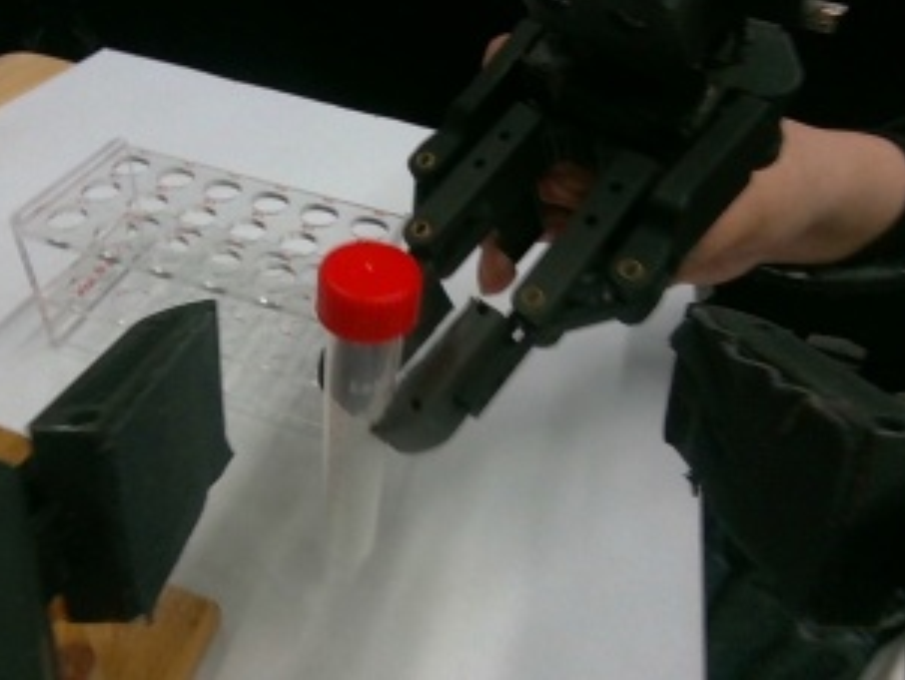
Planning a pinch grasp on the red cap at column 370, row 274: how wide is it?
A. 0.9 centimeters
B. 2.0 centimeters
B.
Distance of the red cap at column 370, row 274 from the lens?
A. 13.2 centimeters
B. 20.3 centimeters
A.
